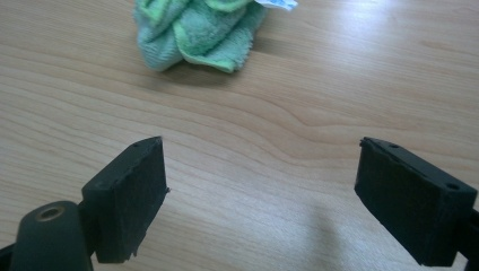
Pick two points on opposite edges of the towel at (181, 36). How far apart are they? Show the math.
Actual size ≈ 8.2 cm
Opposite edges: (138, 36), (253, 36)
Size in pixels = 253 − 138 = 115 px
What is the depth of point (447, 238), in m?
0.064
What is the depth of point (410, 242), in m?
0.071
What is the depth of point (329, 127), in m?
0.150
